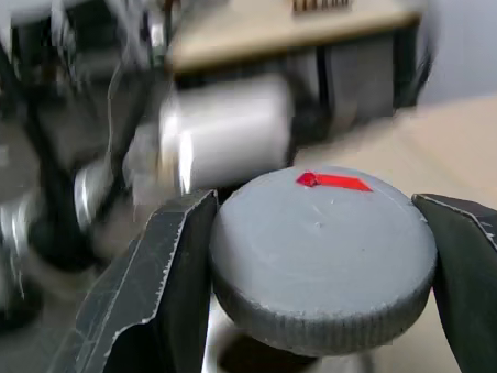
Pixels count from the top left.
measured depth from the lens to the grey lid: 3.4 in
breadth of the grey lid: 1.7 in
